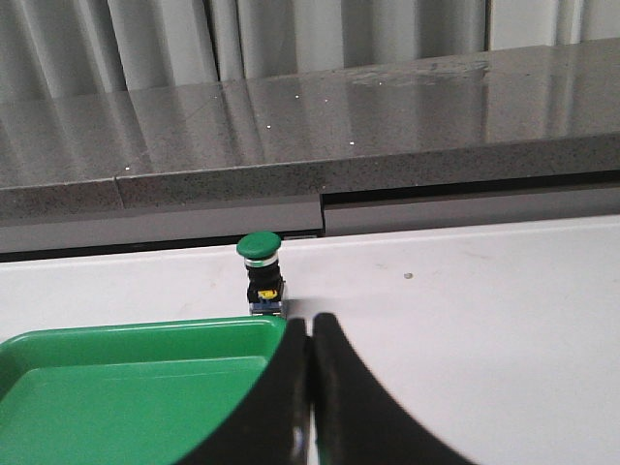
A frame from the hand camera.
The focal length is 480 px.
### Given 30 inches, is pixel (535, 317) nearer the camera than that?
Yep.

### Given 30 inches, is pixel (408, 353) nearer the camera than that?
Yep.

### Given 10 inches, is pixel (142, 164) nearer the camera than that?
Nope.

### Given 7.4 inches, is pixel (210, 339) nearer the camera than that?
Nope.

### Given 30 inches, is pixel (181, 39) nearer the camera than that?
Nope.

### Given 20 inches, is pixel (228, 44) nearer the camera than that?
Nope.

